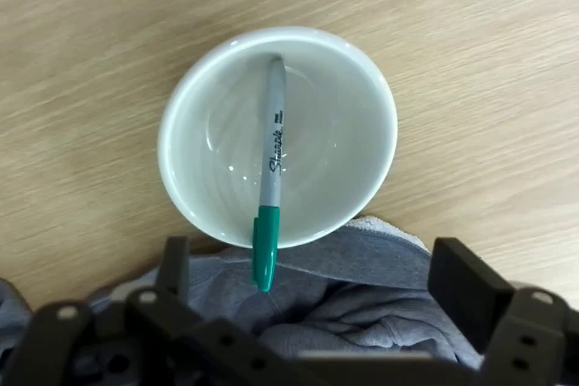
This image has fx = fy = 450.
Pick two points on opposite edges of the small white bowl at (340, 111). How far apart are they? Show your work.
Actual size ≈ 13.4 cm
Edges: (158, 137), (396, 137)
Size in the image = 396 - 158 = 238 px
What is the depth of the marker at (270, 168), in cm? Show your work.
Actual size ≈ 13.6 cm
Edges: (261, 290), (279, 57)
Size in the image = √((279 - 261)² + (290 - 57)²) = 234 px
Distance = focal length · actual size / size in the image = 450 · 13.6 / 234 = 26.2 cm
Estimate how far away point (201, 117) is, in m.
0.257
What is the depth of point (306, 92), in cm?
28.3
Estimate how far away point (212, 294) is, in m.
0.360
